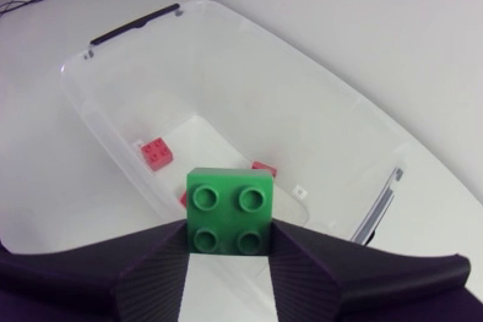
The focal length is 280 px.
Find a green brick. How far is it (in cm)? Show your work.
Pixel: (232, 211)
Opposite edges: (186, 211), (272, 211)
Apparent size = 272 - 186 = 86 px
Real size ≈ 3.0 cm
Depth = focal length × real size / apparent size = 280 × 3.0 / 86 = 9.8 cm
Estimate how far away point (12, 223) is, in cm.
29.2
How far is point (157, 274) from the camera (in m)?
0.064
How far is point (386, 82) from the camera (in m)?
0.453
